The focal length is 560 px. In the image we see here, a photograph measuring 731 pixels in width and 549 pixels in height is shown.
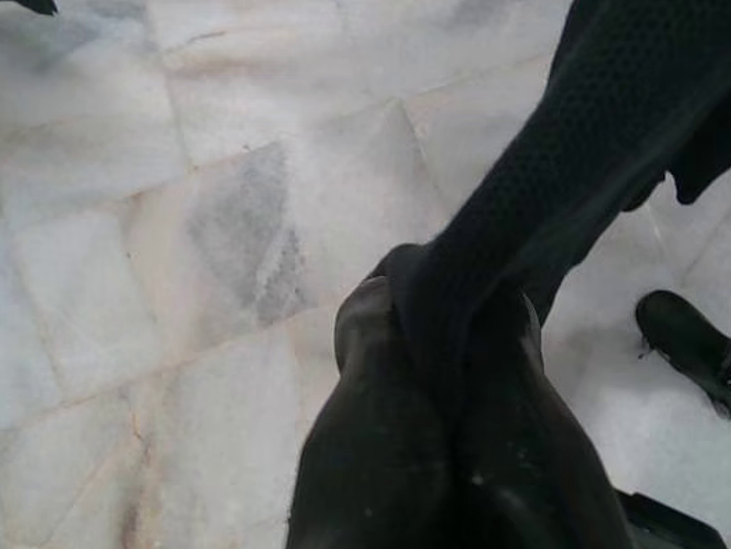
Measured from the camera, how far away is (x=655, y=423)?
0.645m

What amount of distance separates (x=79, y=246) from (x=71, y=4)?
1.303 ft

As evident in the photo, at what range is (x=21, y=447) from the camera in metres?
0.711

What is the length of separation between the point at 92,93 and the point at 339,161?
0.391 metres

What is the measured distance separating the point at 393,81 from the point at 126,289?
1.520 ft

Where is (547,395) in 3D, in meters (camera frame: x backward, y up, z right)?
(-0.063, -0.014, 0.021)

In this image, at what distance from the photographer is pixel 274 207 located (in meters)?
0.759

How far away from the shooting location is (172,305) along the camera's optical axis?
0.739m

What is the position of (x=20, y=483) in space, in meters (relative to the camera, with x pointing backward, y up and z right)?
(-0.701, -0.262, -0.433)

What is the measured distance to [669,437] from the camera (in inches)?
25.17

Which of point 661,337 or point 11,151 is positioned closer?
point 661,337

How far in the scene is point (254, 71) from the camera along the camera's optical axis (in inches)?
31.94

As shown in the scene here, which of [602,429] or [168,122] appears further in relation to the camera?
[168,122]

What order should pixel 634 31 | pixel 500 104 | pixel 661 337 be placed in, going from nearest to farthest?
pixel 634 31 → pixel 661 337 → pixel 500 104

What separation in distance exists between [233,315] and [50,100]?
0.443 meters

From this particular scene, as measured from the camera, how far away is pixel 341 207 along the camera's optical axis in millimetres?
750

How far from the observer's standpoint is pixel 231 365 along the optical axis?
714mm

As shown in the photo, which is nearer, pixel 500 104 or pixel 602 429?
pixel 602 429

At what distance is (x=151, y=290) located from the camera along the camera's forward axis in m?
0.746

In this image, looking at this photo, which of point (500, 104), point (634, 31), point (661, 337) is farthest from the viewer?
point (500, 104)

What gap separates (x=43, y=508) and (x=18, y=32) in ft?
2.294

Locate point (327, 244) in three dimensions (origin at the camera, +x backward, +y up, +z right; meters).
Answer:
(-0.740, 0.038, -0.048)

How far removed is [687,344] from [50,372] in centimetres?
79.3
